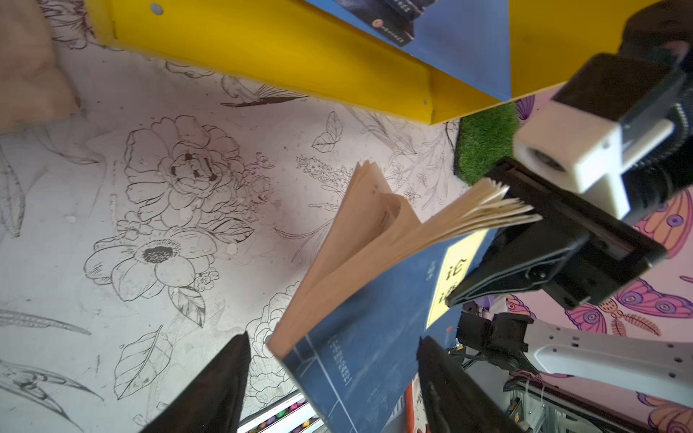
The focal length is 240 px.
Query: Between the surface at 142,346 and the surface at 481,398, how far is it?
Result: 10.8 in
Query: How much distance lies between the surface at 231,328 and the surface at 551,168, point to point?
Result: 11.7 in
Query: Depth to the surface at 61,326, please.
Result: 7.5 in
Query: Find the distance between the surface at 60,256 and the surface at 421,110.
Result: 20.5 in
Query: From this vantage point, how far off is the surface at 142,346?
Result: 8.7 in
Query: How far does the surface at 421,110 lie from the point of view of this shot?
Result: 18.4 in
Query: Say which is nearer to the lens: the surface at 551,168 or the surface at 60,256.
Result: The surface at 551,168
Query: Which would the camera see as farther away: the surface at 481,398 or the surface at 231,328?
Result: The surface at 231,328
